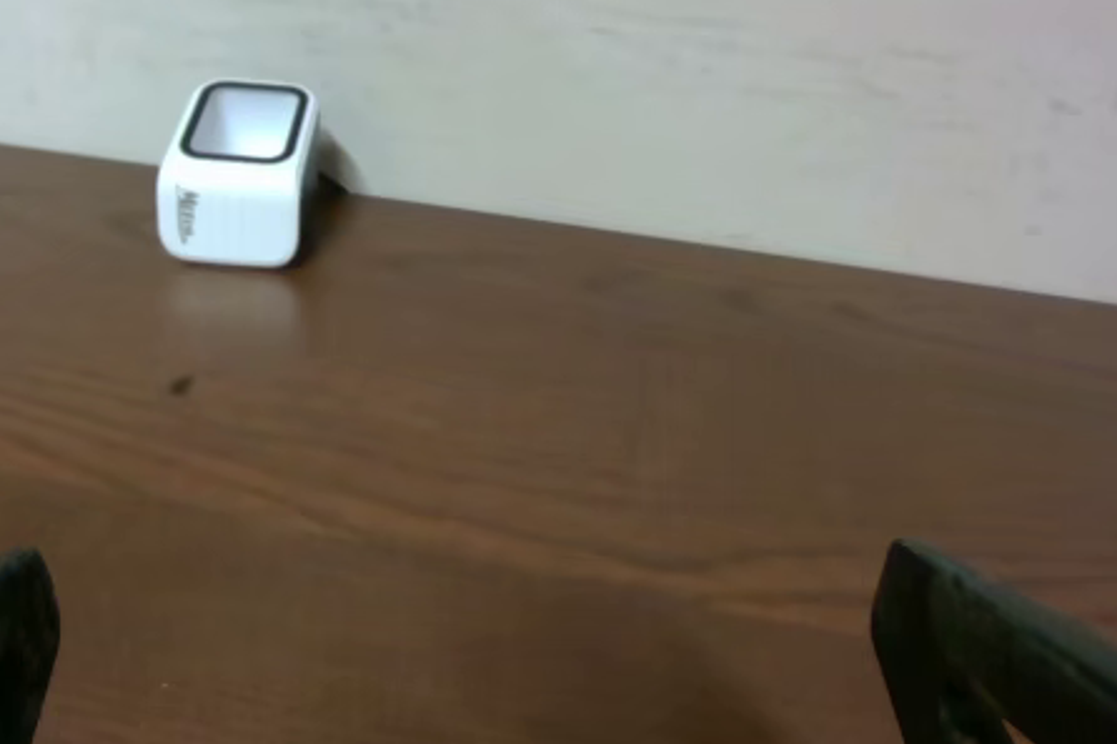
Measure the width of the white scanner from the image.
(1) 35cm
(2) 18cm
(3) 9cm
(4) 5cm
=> 3
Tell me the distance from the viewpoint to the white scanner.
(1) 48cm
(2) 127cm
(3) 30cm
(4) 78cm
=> 1
